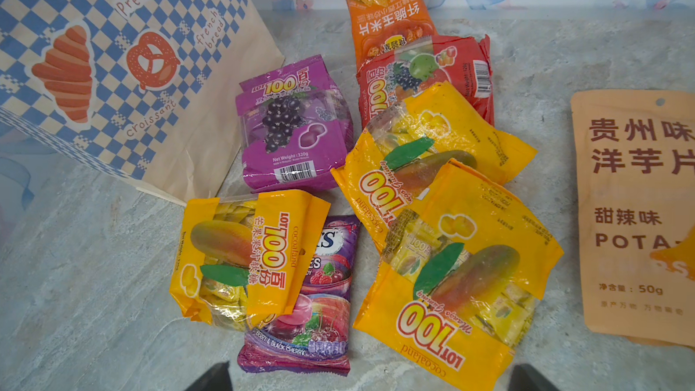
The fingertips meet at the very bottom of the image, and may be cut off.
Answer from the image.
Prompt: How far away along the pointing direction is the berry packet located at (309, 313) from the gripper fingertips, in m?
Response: 0.175 m

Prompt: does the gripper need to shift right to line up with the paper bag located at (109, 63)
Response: No

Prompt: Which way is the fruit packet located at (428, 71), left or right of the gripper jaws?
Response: Right

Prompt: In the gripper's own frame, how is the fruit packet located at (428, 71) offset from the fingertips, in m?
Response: Right by 0.061 m, up by 0.069 m, forward by 0.333 m

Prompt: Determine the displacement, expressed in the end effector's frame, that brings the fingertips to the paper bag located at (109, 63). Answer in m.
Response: Left by 0.239 m, up by 0.081 m, forward by 0.225 m

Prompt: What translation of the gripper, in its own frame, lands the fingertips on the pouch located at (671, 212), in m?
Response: Right by 0.272 m, down by 0.035 m, forward by 0.184 m

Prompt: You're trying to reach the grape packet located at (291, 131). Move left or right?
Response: Left

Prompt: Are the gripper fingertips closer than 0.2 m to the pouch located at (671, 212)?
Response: No

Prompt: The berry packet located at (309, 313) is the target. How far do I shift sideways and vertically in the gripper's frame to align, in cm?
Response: Left by 7.3 cm, down by 14.5 cm

